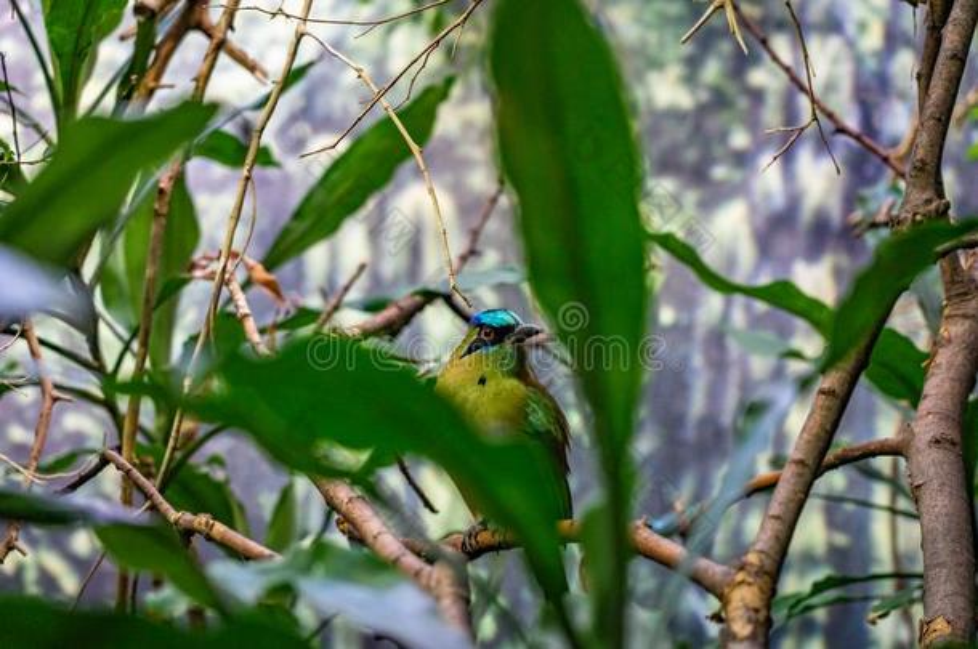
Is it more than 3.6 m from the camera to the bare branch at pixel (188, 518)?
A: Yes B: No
B
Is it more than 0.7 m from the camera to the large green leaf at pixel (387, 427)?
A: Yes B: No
A
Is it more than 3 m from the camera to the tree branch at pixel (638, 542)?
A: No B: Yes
A
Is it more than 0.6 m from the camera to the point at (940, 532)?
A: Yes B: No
A
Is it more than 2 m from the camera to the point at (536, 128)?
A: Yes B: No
B
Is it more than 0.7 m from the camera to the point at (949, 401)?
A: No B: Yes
B
